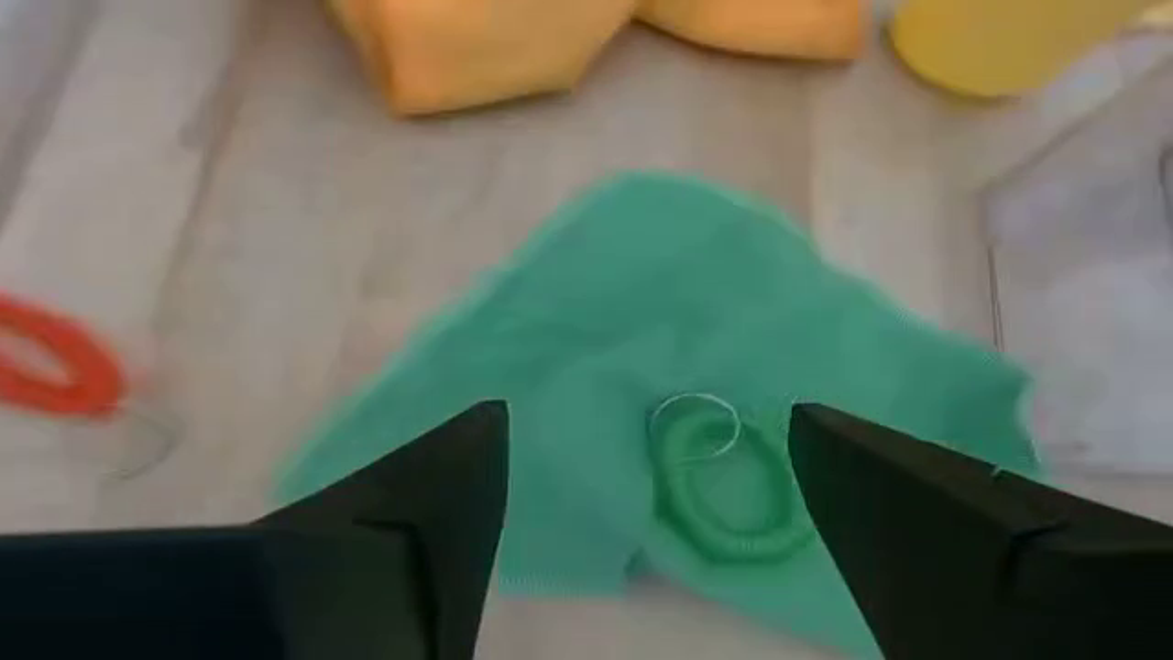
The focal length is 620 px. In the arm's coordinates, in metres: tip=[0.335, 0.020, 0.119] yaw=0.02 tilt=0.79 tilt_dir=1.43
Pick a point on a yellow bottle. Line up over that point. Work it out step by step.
Yellow bottle: pixel (975, 33)
Going straight down, the gripper lands at: (582, 500)
Offset right in the image: about 0.157 m
Offset up in the image: about 0.183 m
Image right, in the arm's axes = (cos(yaw), sin(yaw)) = (cos(0.02), sin(0.02)) = (1.000, 0.020)
Image up, in the arm's axes = (-sin(yaw), cos(yaw)) = (-0.020, 1.000)
Move = offset right * image right + offset up * image up = 0.157 * (1.000, 0.020) + 0.183 * (-0.020, 1.000) = (0.153, 0.186) m
Target = tip + move = (0.335, 0.020) + (0.153, 0.186) = (0.488, 0.206) m
Distance to move = sqrt(0.153^2 + 0.186^2) = 0.241 m
Lined up before moving (within 0.02 m)? 0.241 >= 0.02, so no
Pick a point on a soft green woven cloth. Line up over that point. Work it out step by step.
Soft green woven cloth: pixel (669, 294)
Going straight down, the gripper lands at: (582, 500)
Offset right in the image: about 0.028 m
Offset up in the image: about 0.066 m
Image right, in the arm's axes = (cos(yaw), sin(yaw)) = (cos(0.02), sin(0.02)) = (1.000, 0.020)
Image up, in the arm's axes = (-sin(yaw), cos(yaw)) = (-0.020, 1.000)
Move = offset right * image right + offset up * image up = 0.028 * (1.000, 0.020) + 0.066 * (-0.020, 1.000) = (0.027, 0.067) m
Target = tip + move = (0.335, 0.020) + (0.027, 0.067) = (0.362, 0.087) m
Distance to move = sqrt(0.027^2 + 0.067^2) = 0.072 m
Lined up before moving (within 0.02 m)? 0.072 >= 0.02, so no
